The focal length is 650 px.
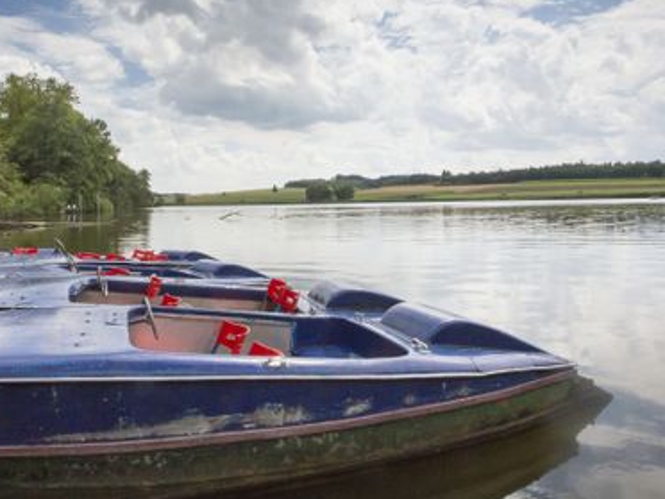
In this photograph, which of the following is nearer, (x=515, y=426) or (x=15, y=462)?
(x=15, y=462)

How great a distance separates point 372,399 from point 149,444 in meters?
1.84

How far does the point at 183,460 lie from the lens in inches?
184

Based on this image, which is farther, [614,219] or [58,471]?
[614,219]

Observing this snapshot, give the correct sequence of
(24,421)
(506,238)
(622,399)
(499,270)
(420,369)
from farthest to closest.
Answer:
(506,238), (499,270), (622,399), (420,369), (24,421)

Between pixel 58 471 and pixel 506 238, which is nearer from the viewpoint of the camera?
pixel 58 471

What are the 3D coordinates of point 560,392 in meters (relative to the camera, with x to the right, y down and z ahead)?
(2.35, 1.49, 7.02)

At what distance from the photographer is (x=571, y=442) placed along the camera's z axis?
6.67 m

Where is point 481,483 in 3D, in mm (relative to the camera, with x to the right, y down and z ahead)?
(1260, 1999, 5692)

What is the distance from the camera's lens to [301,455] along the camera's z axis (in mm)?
5148

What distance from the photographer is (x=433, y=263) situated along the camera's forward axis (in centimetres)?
2095

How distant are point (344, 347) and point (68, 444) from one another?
10.4 feet

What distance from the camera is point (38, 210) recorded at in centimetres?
5432

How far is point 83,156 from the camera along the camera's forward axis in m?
68.4

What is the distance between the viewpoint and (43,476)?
14.2ft

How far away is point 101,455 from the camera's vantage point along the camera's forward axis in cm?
441

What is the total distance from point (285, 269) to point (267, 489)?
49.4ft

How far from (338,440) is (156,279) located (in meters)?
4.15

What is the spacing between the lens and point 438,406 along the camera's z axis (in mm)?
5785

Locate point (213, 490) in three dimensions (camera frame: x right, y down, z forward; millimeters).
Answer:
(-915, 1854, 4916)

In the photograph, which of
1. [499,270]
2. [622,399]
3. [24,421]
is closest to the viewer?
[24,421]

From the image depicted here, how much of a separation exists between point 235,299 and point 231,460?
4.22 m

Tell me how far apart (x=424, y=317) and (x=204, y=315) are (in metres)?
2.34
